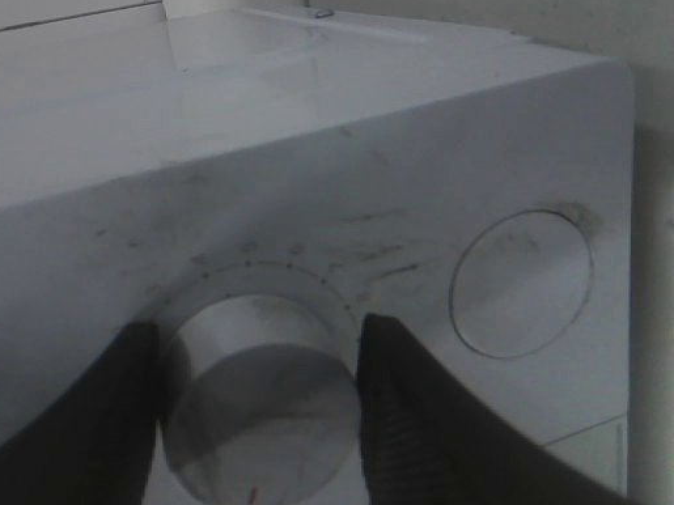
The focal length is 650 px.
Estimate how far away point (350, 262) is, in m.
0.133
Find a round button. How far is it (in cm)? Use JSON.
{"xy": [522, 281], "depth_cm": 14.6}
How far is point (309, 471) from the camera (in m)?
0.118
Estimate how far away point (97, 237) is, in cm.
11.9
